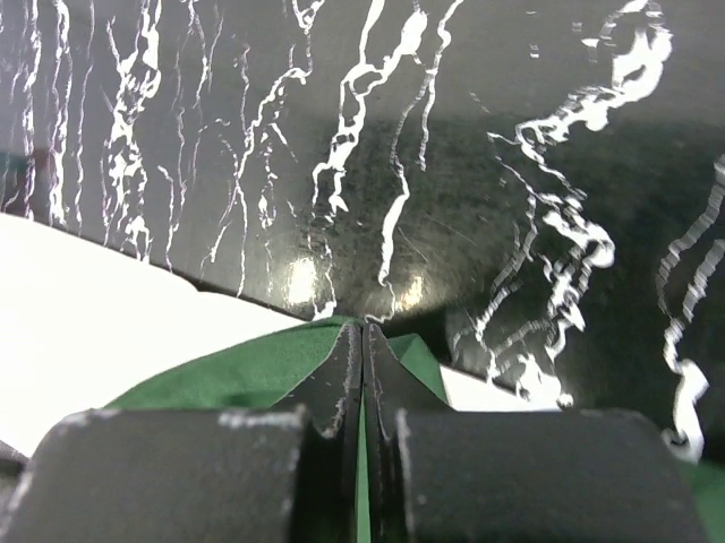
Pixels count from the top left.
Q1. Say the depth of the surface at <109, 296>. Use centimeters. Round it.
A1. Somewhere near 37 centimeters.

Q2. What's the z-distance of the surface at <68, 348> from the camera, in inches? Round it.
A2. Around 16 inches.

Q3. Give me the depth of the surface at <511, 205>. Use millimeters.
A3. About 203 millimeters.

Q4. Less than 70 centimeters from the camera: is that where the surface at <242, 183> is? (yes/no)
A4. yes

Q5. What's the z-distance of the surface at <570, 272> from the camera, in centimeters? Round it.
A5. The camera is 19 centimeters from the surface at <570, 272>.

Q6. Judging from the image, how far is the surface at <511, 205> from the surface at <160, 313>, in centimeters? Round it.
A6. Around 26 centimeters, point to point.

